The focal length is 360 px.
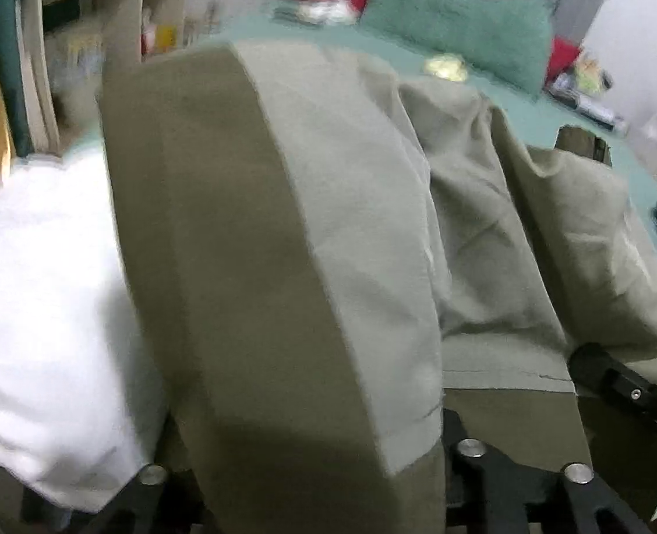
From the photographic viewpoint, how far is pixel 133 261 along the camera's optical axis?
2.30 inches

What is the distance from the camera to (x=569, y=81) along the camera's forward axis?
3.291 ft

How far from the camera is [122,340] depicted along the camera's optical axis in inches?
4.70

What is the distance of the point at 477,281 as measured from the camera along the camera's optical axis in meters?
0.148

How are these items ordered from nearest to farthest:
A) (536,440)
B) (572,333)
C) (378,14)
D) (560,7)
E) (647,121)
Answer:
(536,440), (572,333), (378,14), (560,7), (647,121)

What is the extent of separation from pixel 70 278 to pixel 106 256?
0.020 meters

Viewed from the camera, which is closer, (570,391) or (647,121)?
(570,391)

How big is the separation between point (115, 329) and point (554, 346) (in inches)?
7.73

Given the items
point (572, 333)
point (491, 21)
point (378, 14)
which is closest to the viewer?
point (572, 333)

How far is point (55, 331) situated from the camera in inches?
4.26

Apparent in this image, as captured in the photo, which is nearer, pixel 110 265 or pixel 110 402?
pixel 110 402

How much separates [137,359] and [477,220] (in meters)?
0.152

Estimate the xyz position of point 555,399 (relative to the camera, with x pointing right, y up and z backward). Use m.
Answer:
(0.109, -0.064, -0.140)

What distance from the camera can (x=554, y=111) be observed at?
2.919 ft

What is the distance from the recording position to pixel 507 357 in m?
0.145

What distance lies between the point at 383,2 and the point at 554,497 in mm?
1217

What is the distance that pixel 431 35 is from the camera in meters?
0.863

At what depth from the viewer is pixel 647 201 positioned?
68.6 centimetres

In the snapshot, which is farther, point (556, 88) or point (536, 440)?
point (556, 88)

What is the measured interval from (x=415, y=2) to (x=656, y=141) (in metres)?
1.814

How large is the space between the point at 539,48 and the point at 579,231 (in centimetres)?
103.6

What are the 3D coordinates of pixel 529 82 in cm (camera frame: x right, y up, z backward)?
(58.2, 56.2, -84.9)

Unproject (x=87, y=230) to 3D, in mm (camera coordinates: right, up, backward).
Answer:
(-116, 19, -144)
